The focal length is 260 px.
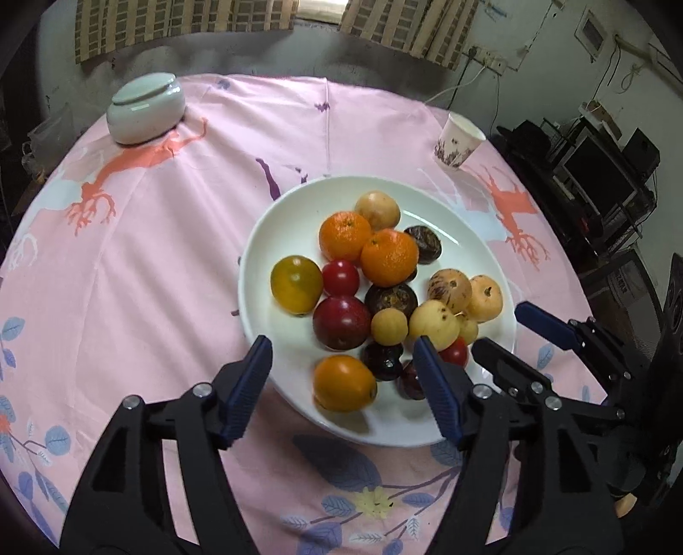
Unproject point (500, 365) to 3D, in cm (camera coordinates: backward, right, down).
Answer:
(-11.4, 8.5, 5.0)

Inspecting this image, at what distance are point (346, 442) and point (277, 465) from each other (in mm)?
53

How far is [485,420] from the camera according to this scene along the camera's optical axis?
0.192 feet

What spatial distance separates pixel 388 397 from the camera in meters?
0.180

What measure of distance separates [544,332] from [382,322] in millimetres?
122

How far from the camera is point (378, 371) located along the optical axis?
0.568 feet

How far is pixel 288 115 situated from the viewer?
0.366 m

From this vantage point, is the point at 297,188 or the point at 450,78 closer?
the point at 297,188

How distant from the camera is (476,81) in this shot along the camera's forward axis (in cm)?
83.0

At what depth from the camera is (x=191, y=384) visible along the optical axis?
0.509ft

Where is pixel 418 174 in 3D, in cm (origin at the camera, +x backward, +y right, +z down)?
(-35.9, 11.5, -14.3)

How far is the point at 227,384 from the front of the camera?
7.9 cm

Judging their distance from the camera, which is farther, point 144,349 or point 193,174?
point 193,174

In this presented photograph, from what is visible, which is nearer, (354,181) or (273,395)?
(273,395)

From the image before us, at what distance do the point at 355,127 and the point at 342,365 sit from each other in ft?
1.241

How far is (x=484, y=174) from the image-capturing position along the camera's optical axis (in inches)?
16.24

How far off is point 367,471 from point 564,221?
1.096m

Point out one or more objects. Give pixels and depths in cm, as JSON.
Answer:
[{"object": "orange-yellow tomato", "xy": [345, 383], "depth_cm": 14.7}, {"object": "pale green lidded jar", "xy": [146, 107], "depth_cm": 23.5}, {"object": "white plate", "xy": [273, 239], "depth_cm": 21.0}, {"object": "pink tablecloth", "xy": [150, 299], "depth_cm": 17.7}, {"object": "yellow-green tomato", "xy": [296, 284], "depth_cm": 17.7}, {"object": "dark red plum", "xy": [342, 322], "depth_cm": 16.9}]
